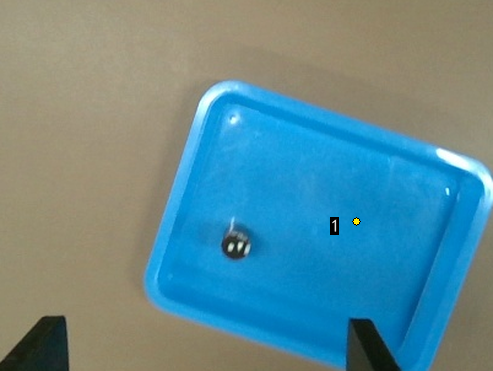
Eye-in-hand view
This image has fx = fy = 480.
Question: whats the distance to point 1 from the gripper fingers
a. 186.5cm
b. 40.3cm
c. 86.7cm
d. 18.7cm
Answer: b.

